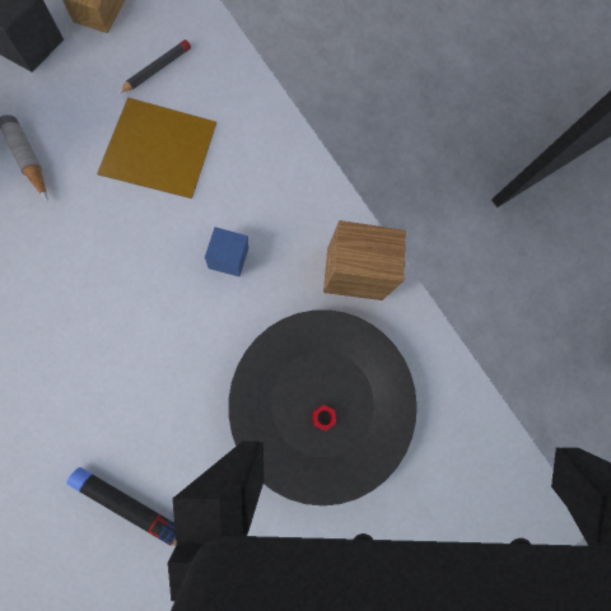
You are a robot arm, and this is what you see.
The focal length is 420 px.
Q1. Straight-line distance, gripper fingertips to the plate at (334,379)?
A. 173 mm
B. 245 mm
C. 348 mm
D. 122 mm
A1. B

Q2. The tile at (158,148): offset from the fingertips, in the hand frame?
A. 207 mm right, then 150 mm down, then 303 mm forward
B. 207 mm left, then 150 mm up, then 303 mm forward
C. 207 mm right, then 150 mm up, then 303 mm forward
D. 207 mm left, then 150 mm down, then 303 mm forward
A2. B

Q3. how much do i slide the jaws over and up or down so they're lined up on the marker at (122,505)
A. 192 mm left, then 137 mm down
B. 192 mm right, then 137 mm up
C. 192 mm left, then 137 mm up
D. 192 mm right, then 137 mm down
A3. A

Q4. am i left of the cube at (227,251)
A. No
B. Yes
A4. A

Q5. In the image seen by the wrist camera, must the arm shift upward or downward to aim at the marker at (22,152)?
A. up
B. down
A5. A

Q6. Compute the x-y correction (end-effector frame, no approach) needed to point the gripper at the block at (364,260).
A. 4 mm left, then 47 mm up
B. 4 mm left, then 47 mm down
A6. A

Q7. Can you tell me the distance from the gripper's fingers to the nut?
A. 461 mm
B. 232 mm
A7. B

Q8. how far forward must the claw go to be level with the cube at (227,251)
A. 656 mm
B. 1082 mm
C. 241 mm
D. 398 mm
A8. C

